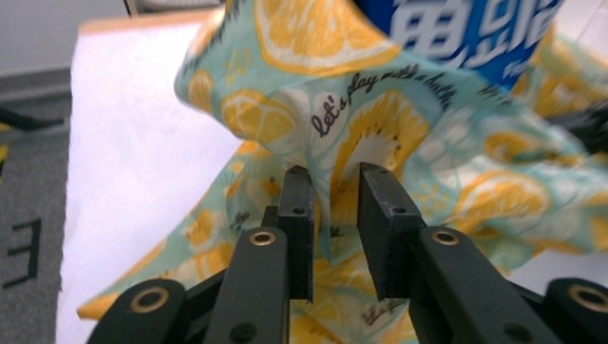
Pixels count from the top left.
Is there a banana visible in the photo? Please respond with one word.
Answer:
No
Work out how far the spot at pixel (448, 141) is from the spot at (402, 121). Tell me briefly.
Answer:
Estimated: 4.5 cm.
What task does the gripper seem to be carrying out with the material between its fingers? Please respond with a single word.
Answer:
Grasping
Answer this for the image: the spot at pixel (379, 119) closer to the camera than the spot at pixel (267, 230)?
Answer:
no
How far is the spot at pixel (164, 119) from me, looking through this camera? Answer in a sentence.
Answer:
It's roughly 28.4 cm from the lens.
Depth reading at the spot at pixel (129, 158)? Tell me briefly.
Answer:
Around 24.8 cm.
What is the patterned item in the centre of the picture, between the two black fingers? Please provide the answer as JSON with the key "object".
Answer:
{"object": "fabric with a fruit print"}
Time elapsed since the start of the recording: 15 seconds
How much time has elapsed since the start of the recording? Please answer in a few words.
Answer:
15 seconds
